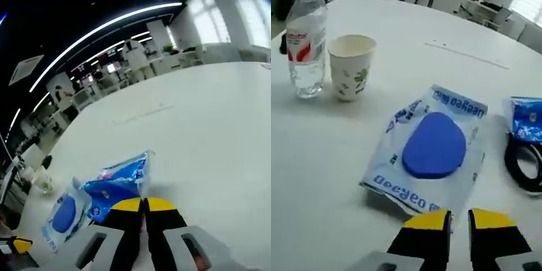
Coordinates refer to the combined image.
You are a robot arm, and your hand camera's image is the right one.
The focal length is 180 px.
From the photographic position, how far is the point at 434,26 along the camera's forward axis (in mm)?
607

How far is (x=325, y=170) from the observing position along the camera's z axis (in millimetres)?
195

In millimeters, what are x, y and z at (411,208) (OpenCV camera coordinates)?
(2, 69, 166)

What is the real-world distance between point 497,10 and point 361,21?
334.8 cm

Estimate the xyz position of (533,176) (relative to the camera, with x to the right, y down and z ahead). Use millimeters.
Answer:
(203, 72, 240)

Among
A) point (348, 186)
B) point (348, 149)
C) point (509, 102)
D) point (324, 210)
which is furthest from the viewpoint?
point (509, 102)

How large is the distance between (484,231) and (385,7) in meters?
0.859

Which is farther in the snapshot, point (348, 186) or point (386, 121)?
point (386, 121)

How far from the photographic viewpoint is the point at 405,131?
249 millimetres

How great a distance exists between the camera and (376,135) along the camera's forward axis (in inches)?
9.47

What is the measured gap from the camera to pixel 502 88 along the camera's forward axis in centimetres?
40.6

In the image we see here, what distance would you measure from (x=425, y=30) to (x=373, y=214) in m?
0.576

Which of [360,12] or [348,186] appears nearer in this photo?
[348,186]

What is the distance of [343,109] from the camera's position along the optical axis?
0.256m

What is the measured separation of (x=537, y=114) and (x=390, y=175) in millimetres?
256

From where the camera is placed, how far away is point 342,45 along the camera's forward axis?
0.234 metres

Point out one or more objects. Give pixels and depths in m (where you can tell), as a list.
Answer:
- paper cup [352,66]: 0.213 m
- small blue packet [539,119]: 0.249 m
- coiled black cable [531,162]

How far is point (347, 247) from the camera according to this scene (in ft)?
0.489
